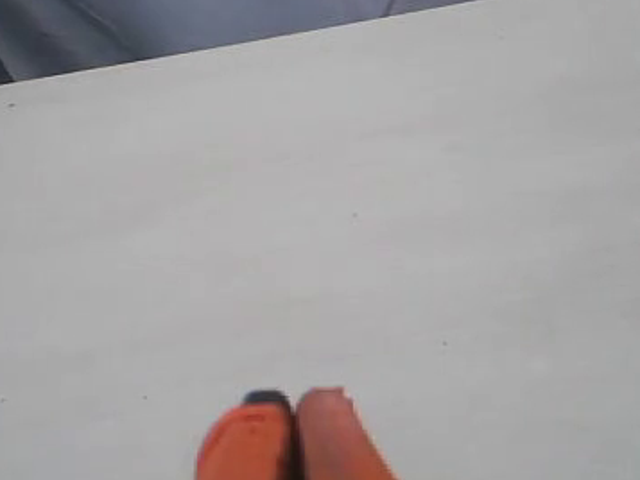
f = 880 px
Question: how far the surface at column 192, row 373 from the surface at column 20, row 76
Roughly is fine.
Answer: about 703 millimetres

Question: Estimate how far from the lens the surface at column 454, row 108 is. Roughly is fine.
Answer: about 548 millimetres

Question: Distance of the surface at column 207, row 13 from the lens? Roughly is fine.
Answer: about 826 millimetres

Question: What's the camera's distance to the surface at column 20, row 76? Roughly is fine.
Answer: about 981 millimetres

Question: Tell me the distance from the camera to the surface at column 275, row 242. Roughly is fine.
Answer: about 456 millimetres

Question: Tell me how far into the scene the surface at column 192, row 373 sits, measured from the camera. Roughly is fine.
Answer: about 386 millimetres

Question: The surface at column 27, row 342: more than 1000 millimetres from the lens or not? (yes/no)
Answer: no

